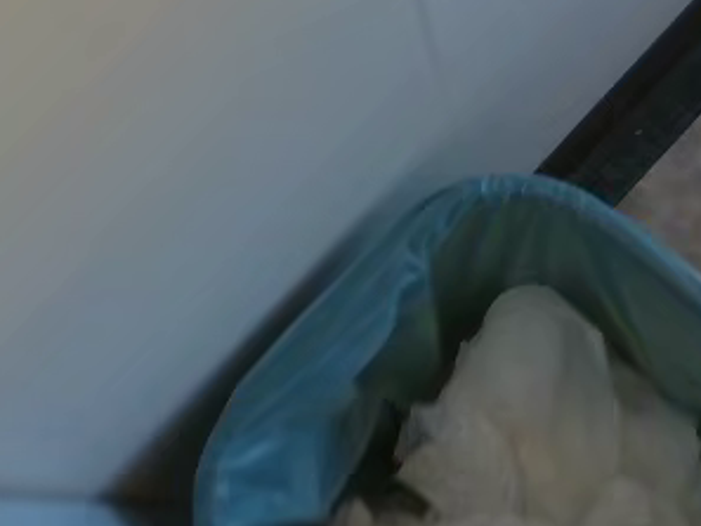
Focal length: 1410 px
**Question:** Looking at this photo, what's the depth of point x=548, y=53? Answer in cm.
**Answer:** Around 74.3 centimetres.

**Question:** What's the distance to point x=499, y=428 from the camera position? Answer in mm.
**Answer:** Around 831 millimetres.

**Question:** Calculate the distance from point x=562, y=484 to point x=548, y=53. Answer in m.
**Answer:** Around 0.259 metres.

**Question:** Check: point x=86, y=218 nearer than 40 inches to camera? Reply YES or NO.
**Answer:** YES.

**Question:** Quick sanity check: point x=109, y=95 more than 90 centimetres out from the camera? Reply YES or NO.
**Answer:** NO.

